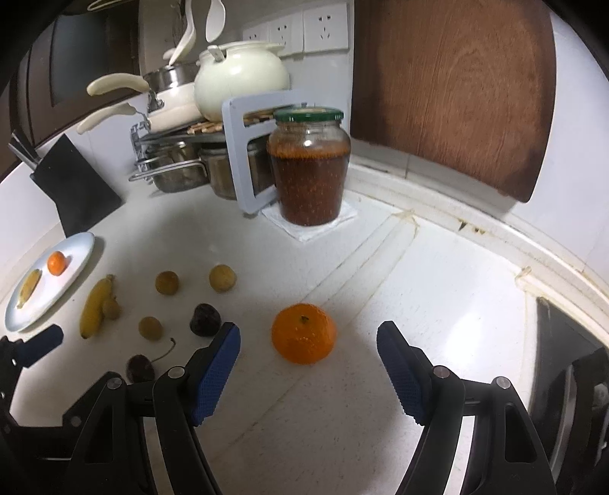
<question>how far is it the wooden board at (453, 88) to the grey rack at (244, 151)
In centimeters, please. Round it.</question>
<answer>About 27 centimeters</answer>
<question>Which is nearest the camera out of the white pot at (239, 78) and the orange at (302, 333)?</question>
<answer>The orange</answer>
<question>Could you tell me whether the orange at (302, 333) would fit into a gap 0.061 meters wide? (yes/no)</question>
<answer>Yes</answer>
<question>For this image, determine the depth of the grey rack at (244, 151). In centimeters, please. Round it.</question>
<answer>About 26 centimeters</answer>
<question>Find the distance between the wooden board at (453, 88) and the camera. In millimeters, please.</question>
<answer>About 177 millimeters</answer>
